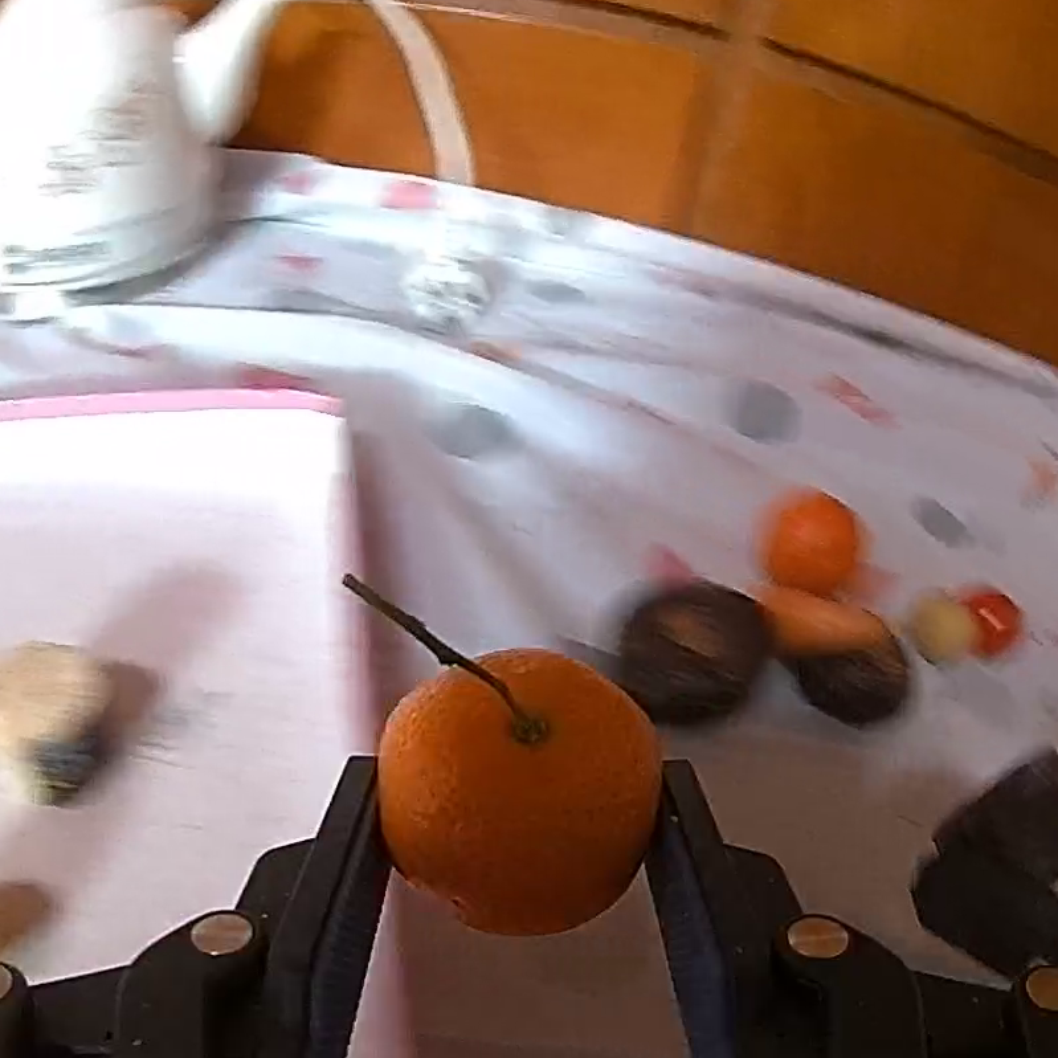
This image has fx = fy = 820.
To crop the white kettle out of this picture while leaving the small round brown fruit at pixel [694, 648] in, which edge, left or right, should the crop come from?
Left.
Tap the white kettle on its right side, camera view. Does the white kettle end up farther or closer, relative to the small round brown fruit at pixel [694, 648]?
Farther.
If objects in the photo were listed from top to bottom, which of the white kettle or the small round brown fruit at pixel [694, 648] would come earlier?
The white kettle.
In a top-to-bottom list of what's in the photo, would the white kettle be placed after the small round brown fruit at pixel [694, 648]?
No.
